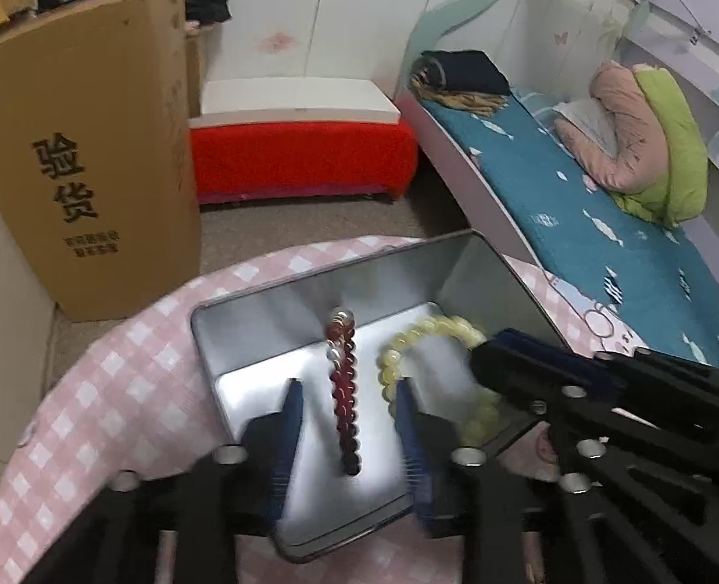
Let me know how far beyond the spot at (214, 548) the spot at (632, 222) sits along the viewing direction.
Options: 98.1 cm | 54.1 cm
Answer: 98.1 cm
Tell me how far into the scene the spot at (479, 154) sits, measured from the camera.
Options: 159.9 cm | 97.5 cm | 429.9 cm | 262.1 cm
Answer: 97.5 cm
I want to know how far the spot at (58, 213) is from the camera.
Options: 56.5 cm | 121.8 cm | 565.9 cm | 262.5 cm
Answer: 56.5 cm
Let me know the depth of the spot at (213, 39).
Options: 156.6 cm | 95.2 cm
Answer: 95.2 cm
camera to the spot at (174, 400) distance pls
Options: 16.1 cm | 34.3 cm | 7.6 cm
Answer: 16.1 cm
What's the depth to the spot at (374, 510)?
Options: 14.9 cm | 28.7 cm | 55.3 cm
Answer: 14.9 cm
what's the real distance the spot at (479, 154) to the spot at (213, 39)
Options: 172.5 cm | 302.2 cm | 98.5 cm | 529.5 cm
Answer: 98.5 cm
